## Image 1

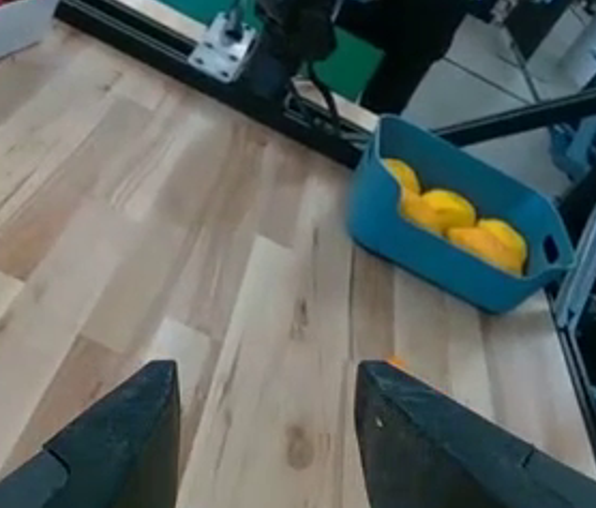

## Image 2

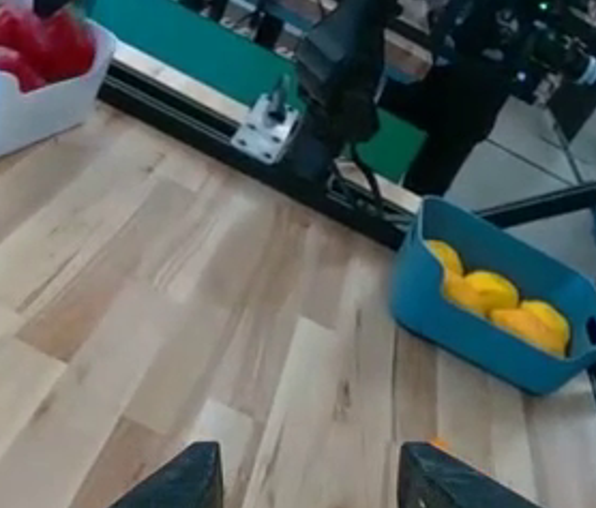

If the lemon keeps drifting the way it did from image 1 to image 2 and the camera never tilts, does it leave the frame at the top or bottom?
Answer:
bottom
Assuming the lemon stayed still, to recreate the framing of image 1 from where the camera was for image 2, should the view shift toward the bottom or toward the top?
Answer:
toward the bottom
